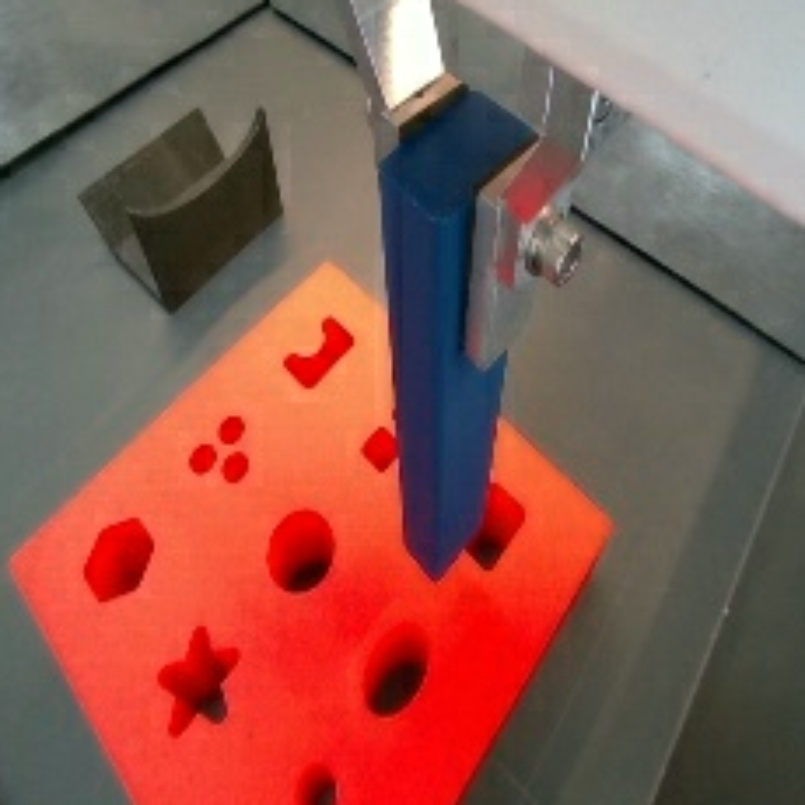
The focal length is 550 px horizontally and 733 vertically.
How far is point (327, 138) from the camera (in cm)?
52.9
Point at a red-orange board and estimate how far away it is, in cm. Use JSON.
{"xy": [236, 607], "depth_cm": 27.5}
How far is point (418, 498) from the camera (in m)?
0.193
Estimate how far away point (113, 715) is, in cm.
25.2
